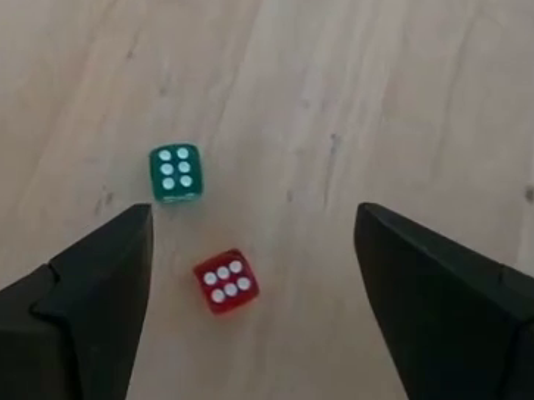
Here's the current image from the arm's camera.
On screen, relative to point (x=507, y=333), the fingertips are higher.
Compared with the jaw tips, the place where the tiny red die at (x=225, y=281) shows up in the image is lower.
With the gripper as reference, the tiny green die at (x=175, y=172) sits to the left.
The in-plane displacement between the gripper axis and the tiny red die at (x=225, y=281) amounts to 6 millimetres to the left and 21 millimetres down.
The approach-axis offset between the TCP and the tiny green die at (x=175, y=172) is 23 millimetres.
